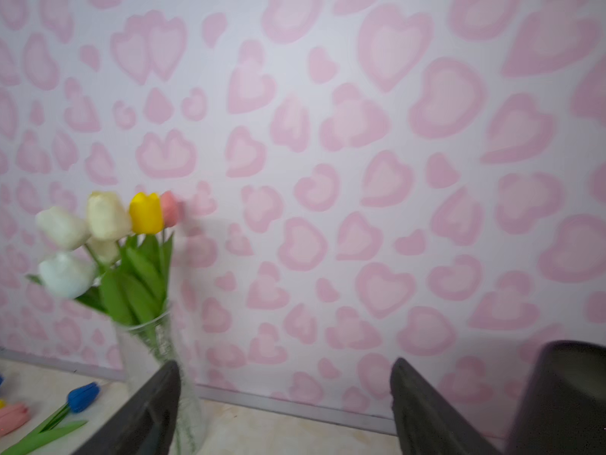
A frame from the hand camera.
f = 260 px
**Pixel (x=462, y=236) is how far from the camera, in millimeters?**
about 311 millimeters

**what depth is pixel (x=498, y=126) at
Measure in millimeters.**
about 278 millimeters

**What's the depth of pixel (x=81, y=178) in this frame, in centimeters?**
about 39.0 centimeters

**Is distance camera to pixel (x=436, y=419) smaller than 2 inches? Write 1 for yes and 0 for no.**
0

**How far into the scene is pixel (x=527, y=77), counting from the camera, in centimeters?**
about 26.3 centimeters

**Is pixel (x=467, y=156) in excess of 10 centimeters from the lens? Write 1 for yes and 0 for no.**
1

